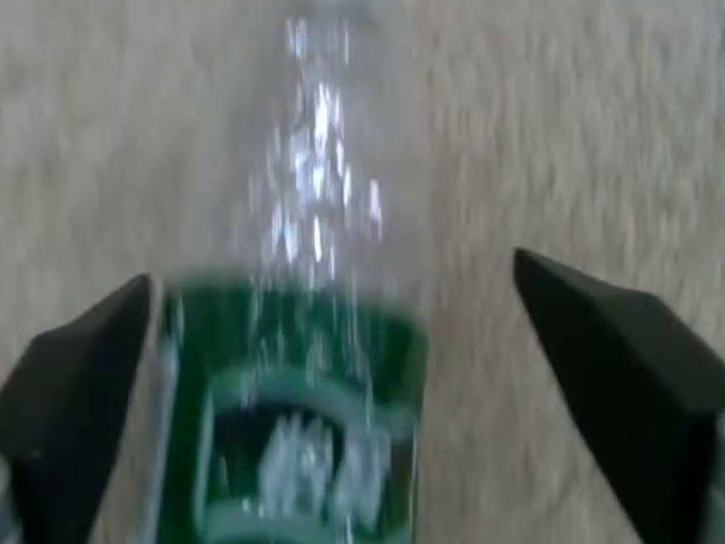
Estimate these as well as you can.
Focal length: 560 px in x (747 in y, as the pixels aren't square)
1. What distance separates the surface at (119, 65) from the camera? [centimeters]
15.2
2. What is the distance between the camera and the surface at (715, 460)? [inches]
3.6
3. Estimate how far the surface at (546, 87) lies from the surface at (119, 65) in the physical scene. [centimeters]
13.2
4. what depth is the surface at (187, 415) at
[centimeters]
9.7
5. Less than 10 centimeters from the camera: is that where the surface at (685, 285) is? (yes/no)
no
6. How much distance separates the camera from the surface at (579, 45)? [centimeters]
19.0
